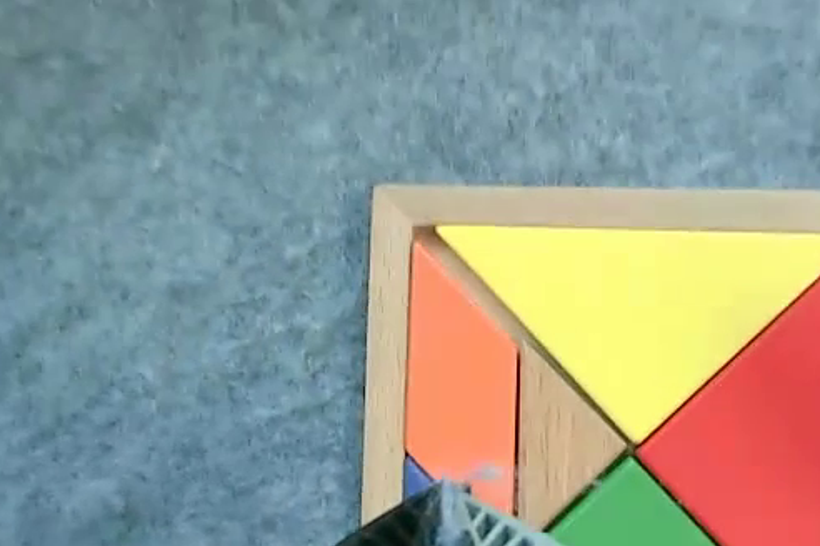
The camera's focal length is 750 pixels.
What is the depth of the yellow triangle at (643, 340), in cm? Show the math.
True size ≈ 4.8 cm
Edges: (642, 438), (645, 230)
Size in pixels = √((645 - 642)² + (438 - 230)²) = 208 px
Depth = focal length × true size / size in pixels = 750 × 4.8 / 208 = 17.3 cm
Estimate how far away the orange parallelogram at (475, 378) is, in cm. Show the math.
True size ≈ 2.6 cm
Edges: (406, 375), (518, 380)
Size in pixels = √((518 - 406)² + (380 - 375)²) = 112 px
Depth = focal length × true size / size in pixels = 750 × 2.6 / 112 = 17.4 cm
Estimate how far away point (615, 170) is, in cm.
18.4
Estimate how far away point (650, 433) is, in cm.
17.2
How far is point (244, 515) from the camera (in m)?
0.184
